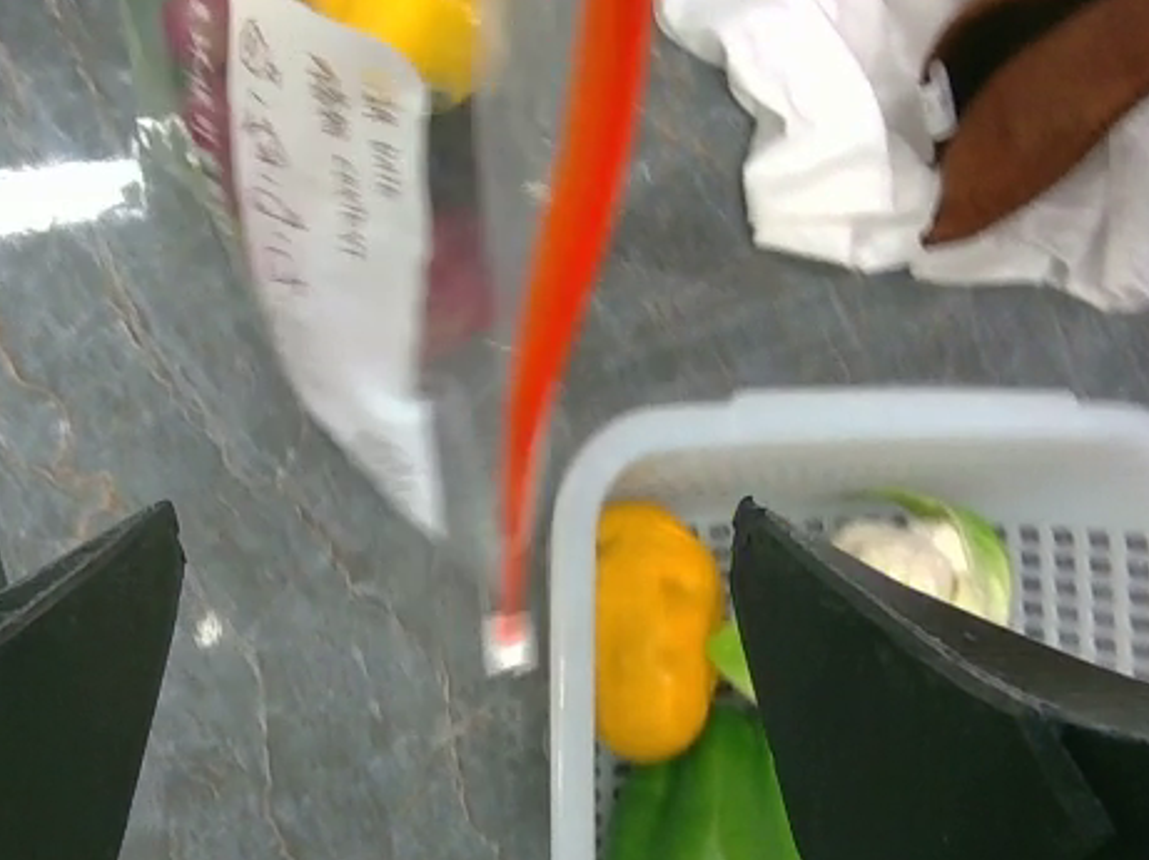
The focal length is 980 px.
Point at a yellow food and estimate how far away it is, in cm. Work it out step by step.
Location: (661, 589)
Edges: (660, 509), (660, 759)
Apparent span = 759 - 509 = 250 px
True span ~ 8.6 cm
Distance from the camera = focal length * true span / apparent span = 980 * 8.6 / 250 = 33.7 cm
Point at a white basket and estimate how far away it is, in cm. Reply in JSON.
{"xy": [1087, 487], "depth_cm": 38.0}
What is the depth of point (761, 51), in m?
0.408
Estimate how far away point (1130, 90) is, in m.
0.298
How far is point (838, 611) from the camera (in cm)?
10.7
